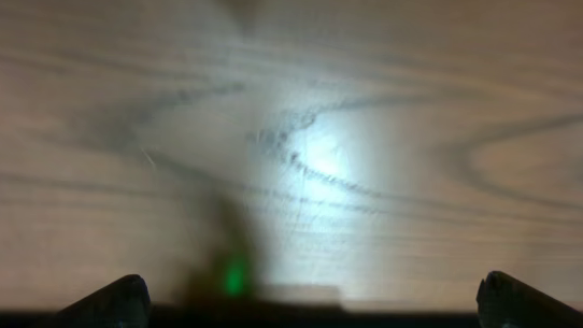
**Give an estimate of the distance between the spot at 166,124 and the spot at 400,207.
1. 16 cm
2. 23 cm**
1

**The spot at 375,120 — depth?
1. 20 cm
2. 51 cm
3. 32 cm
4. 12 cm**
1

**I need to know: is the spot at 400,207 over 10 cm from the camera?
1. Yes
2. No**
1

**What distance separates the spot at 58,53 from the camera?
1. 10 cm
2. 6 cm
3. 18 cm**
3

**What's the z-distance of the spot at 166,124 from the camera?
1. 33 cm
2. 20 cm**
2

